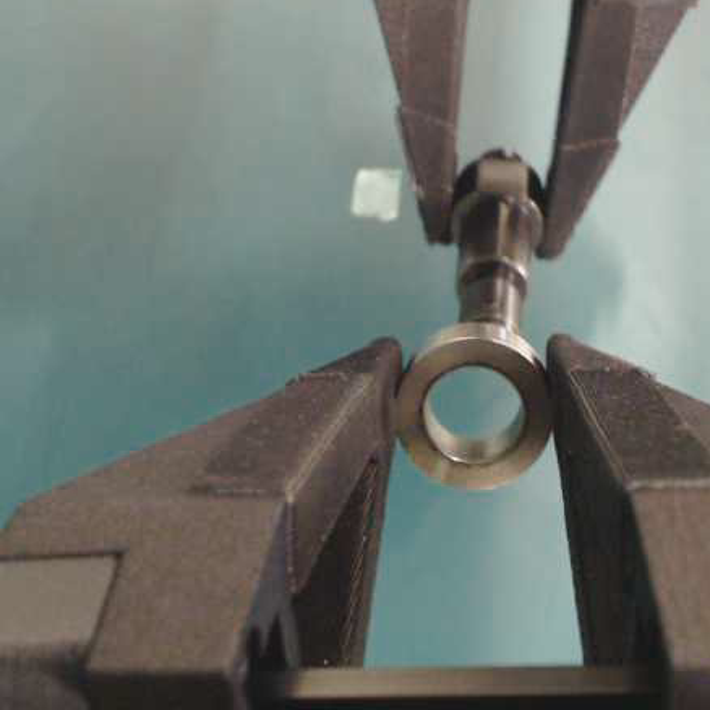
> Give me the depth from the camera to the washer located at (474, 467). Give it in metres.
roughly 0.159 metres
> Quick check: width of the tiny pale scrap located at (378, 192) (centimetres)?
roughly 1.1 centimetres
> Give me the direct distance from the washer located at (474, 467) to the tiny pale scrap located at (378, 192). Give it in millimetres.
roughly 101 millimetres
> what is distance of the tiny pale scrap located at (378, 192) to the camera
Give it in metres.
roughly 0.242 metres
